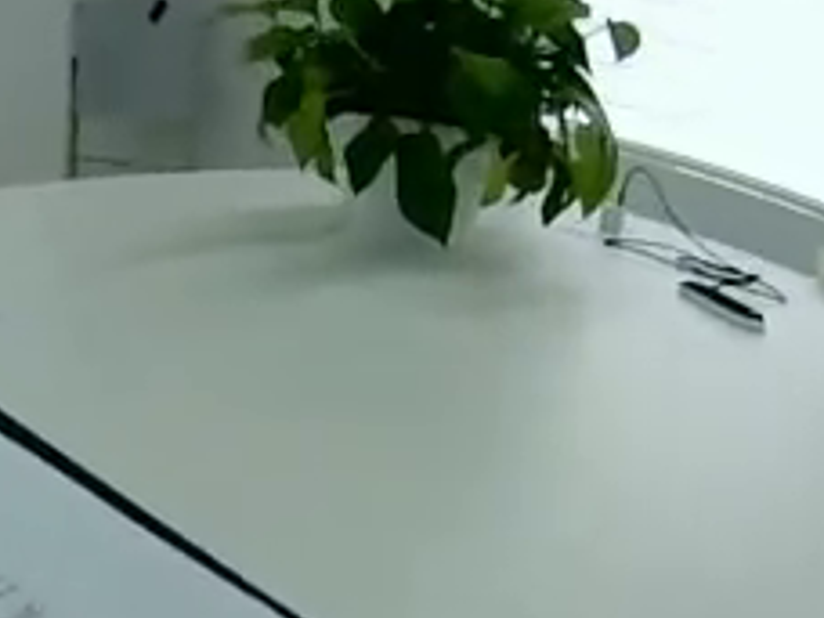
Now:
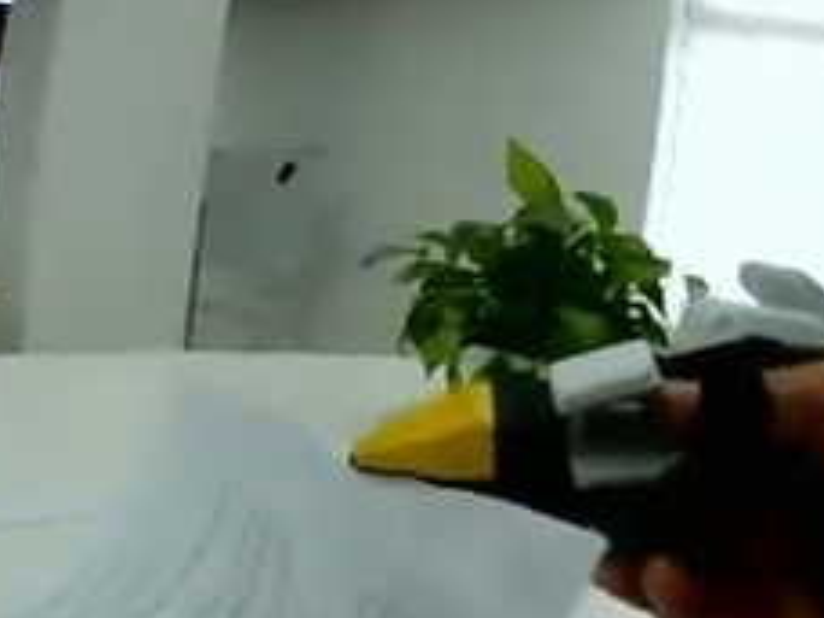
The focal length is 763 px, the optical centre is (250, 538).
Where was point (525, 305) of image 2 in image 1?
[409, 60]
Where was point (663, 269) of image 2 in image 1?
[579, 12]
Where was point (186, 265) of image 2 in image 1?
[58, 120]
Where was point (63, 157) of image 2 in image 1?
out of view
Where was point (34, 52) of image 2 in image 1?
out of view
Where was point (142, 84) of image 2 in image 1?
out of view
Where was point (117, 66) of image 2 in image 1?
out of view
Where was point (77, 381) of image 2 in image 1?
out of view
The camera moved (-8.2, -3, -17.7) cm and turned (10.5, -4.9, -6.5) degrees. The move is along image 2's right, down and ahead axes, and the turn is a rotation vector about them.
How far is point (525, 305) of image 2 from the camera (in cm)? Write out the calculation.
Match in image 1: (409, 60)
Lens distortion: too large to triangulate
Depth by eye ≈ 79.4 cm
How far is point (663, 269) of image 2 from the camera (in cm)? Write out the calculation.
Match in image 1: (579, 12)
Lens distortion: too large to triangulate
Depth by eye ≈ 77.4 cm
